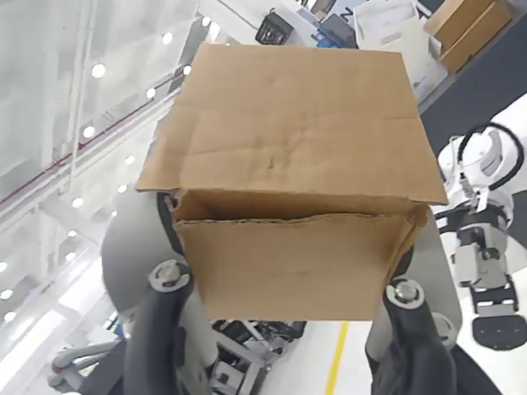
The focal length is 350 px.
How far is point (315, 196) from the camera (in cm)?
9.8
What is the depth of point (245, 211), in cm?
10.5
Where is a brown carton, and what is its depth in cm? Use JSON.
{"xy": [494, 16], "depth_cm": 95.3}
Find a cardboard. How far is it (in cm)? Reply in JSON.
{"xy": [299, 162], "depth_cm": 10.2}
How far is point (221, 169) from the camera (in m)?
0.100
